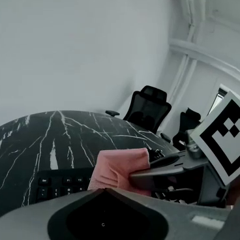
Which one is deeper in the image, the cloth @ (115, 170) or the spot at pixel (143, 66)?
The spot at pixel (143, 66) is further away.
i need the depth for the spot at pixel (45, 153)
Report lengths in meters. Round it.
0.18 meters.
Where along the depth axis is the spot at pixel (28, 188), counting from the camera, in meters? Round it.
Approximately 0.09 meters.
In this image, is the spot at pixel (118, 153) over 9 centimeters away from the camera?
yes
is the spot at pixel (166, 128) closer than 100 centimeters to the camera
no
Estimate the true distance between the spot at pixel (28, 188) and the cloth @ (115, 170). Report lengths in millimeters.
It's about 157 millimeters.
